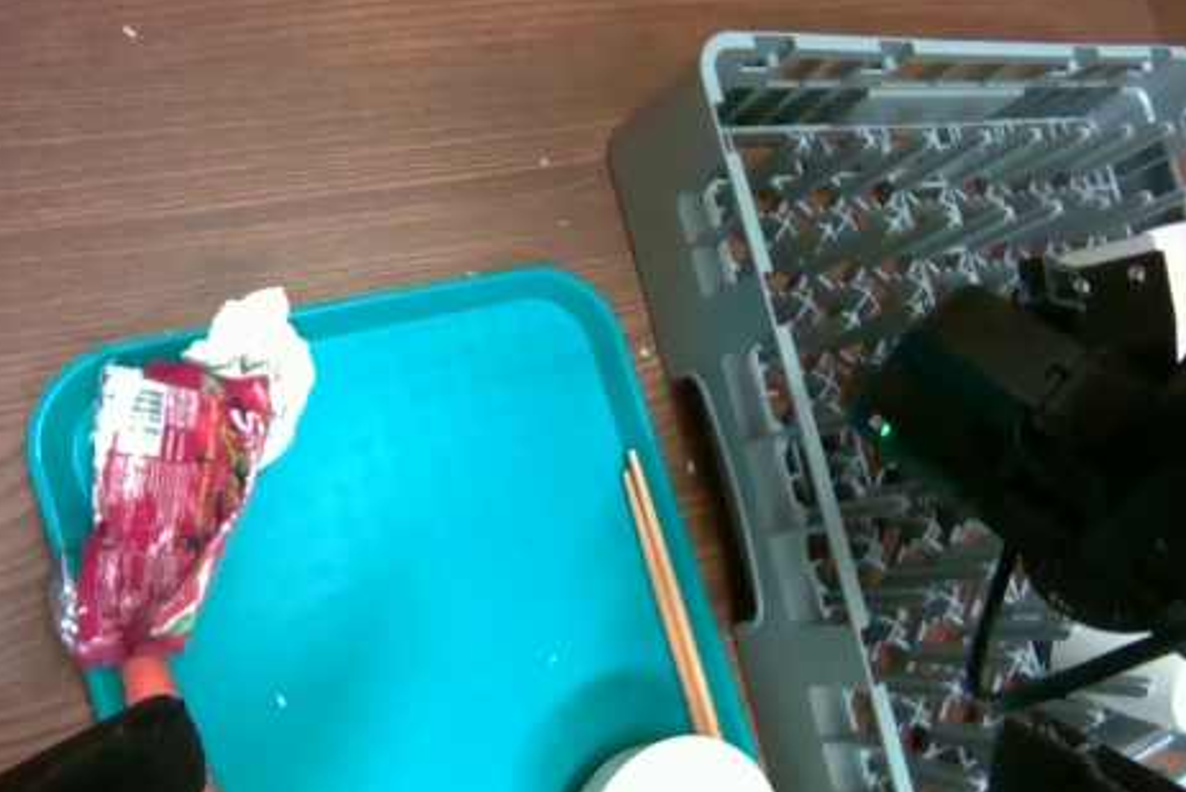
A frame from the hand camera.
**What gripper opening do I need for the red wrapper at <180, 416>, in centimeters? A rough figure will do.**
6 cm

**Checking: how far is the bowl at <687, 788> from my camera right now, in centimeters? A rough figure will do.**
45 cm

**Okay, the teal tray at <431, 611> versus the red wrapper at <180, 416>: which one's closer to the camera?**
the red wrapper

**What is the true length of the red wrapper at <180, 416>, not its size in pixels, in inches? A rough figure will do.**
5 in

